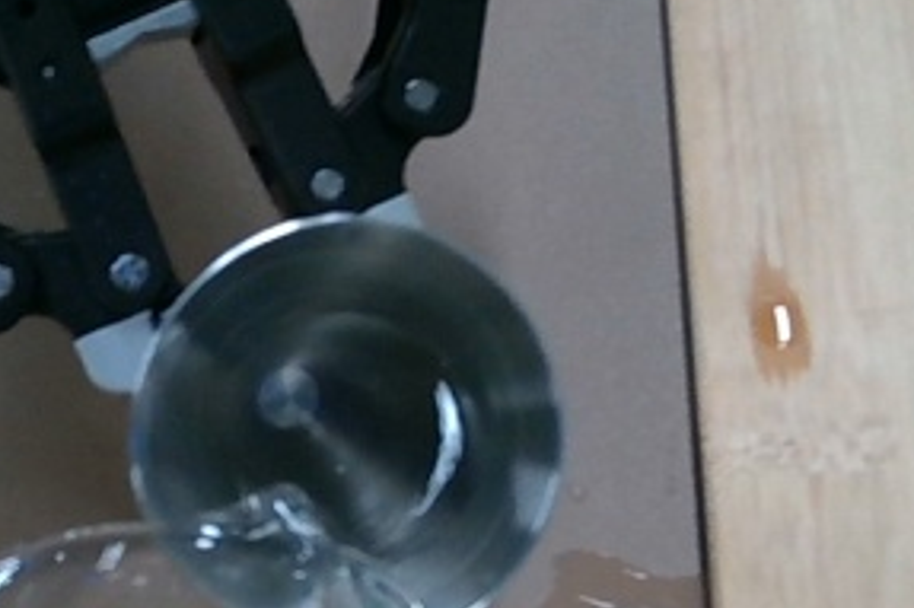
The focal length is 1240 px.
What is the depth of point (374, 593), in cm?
15.6
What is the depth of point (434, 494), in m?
0.162
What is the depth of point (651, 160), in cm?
29.2
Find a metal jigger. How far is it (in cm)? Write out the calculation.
Location: (342, 367)
Edge pixels: (164, 326), (559, 480)
Size in the image = sqrt((559 - 164)^2 + (480 - 326)^2) = 424 px
Physical size: about 5.4 cm
Depth = focal length * physical size / size in the image = 1240 * 5.4 / 424 = 15.8 cm
